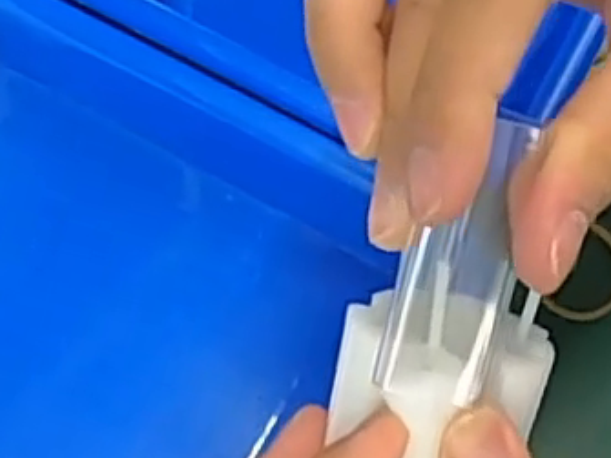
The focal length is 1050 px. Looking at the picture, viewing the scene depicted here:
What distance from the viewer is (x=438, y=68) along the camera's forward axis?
170 mm

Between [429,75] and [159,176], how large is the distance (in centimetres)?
17.4

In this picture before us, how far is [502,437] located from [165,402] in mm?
134

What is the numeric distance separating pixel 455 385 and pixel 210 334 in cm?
13.2

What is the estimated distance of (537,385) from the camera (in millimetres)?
205

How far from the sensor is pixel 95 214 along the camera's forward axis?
32.9cm

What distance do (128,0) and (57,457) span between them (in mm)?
140

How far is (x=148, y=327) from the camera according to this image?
0.315m

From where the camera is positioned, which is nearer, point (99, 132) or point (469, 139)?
point (469, 139)

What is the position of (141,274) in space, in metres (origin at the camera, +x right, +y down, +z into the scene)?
(-0.049, 0.014, 0.321)

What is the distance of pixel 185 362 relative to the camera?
311 millimetres

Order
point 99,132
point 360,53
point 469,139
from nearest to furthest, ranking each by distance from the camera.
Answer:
point 469,139, point 360,53, point 99,132

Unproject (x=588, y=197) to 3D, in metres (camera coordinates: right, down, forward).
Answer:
(0.049, -0.005, 0.179)

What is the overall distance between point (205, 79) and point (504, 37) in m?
0.166

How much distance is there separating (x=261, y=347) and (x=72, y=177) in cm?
8.2

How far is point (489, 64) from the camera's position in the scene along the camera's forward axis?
16.8cm

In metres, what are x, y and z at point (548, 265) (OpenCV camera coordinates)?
(0.041, 0.006, 0.177)

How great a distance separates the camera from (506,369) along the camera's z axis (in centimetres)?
20.5

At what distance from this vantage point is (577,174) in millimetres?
179

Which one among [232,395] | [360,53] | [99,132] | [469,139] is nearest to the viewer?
[469,139]

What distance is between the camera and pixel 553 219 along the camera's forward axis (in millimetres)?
177

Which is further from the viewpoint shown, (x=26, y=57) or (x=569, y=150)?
(x=26, y=57)
